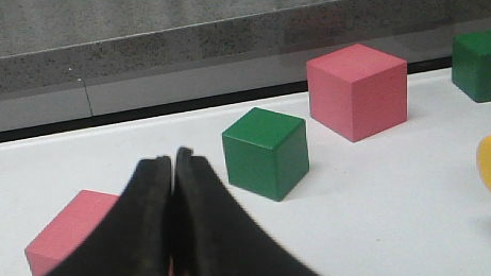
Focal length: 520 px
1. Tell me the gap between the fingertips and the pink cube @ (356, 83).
Around 14.0 in, I'd say.
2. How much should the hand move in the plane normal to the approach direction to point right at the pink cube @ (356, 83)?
Move the gripper 6.2 in right and 3.5 in down.
